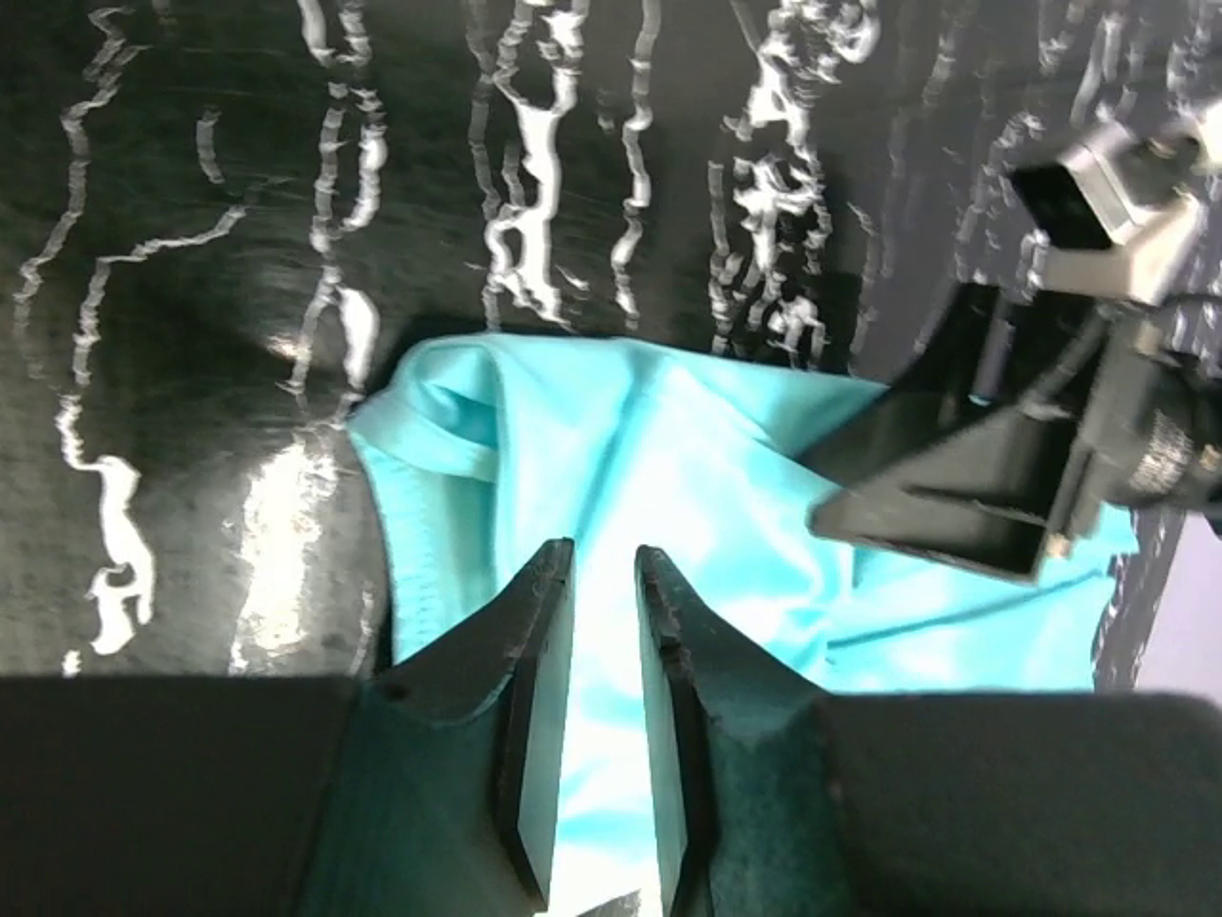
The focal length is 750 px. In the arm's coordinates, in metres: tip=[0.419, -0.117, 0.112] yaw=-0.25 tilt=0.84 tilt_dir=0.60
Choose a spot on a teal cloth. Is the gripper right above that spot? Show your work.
Teal cloth: pixel (503, 444)
Going straight down, the gripper lands at: (438, 469)
Offset right in the image ≈ 0.012 m
Offset up in the image ≈ 0.008 m
Image right, in the arm's axes = (cos(yaw), sin(yaw)) = (cos(-0.25), sin(-0.25)) = (0.969, -0.247)
Image up, in the arm's axes = (-sin(yaw), cos(yaw)) = (0.247, 0.969)
Move = offset right × image right + offset up × image up = 0.012 × (0.969, -0.247) + 0.008 × (0.247, 0.969) = (0.014, 0.005) m
Goal = tip + move = (0.419, -0.117) + (0.014, 0.005) = (0.433, -0.112) m
Distance to move = √(0.014² + 0.005²) = 0.015 m
Lined up (within 0.02 m)? 0.015 < 0.02, so yes
